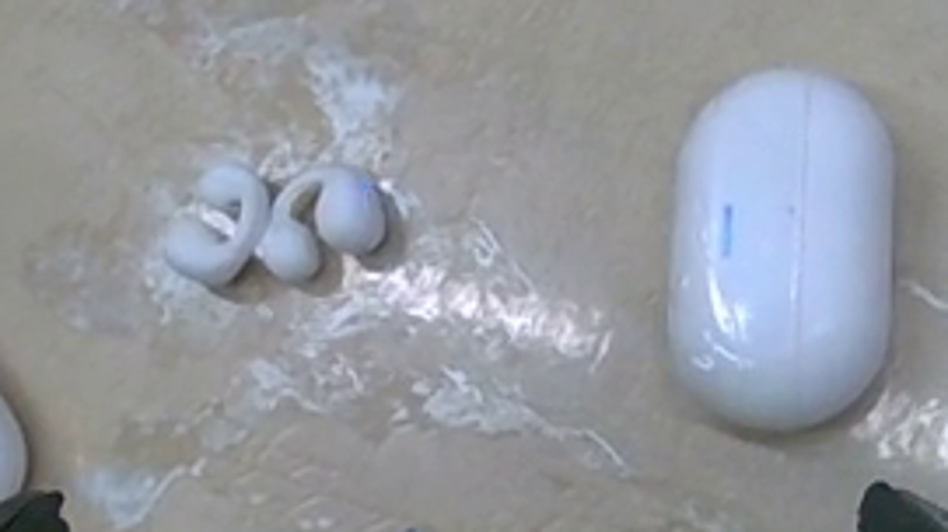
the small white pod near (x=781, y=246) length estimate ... 66 millimeters
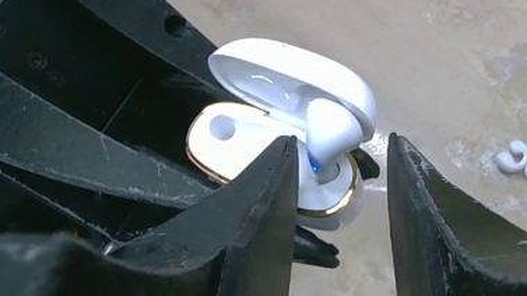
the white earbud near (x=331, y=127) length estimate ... 21 millimeters
